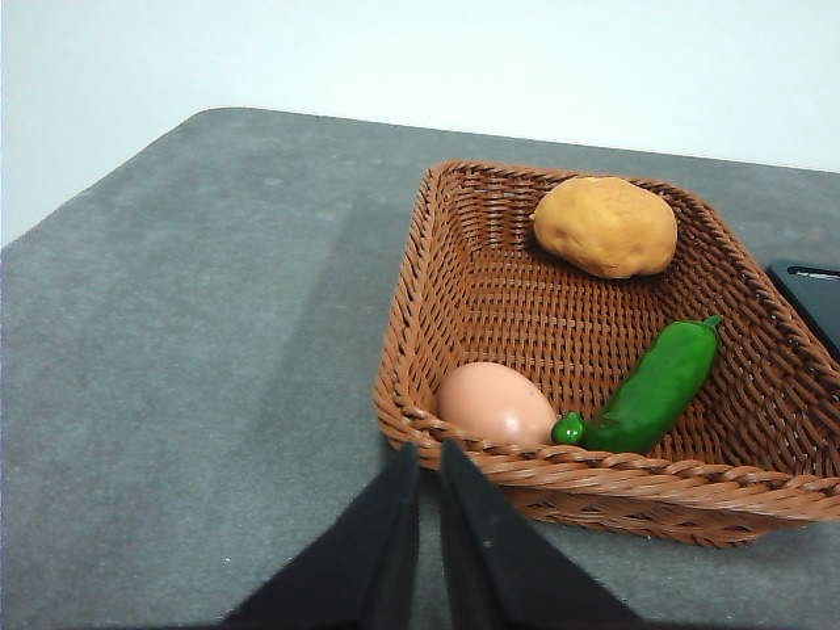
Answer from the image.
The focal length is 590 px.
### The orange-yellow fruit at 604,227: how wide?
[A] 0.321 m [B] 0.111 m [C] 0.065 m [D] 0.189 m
C

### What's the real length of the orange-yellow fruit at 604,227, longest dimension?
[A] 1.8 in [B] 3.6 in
B

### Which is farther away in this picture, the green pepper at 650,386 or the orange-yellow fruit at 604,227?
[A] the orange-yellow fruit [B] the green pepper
A

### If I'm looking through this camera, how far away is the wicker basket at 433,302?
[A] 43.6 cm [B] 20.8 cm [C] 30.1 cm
C

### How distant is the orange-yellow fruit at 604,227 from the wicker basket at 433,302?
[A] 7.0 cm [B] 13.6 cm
B

